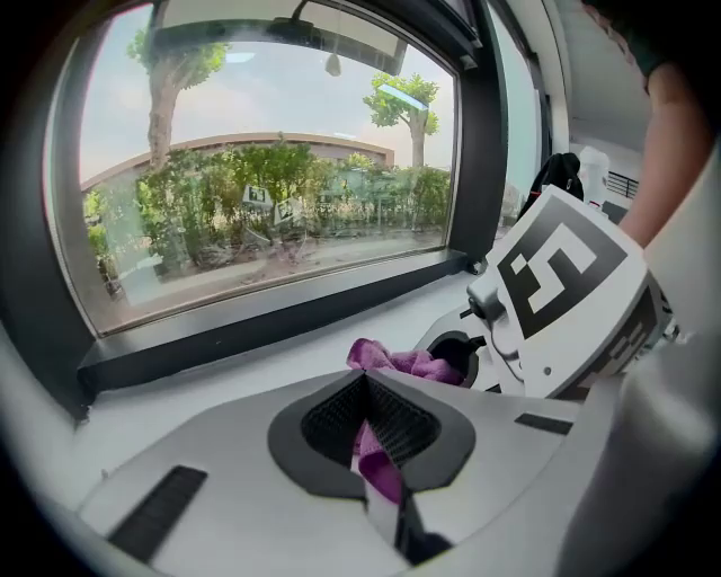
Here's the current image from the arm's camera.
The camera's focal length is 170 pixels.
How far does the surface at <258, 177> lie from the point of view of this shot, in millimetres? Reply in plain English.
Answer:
The surface at <258, 177> is at a depth of 204 mm.
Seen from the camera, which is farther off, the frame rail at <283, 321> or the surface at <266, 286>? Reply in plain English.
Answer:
Looking at the frame rail at <283, 321> and the surface at <266, 286>, the one further back is the surface at <266, 286>.
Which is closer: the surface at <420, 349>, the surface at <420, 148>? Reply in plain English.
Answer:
Of the surface at <420, 349> and the surface at <420, 148>, the shallower in depth is the surface at <420, 349>.
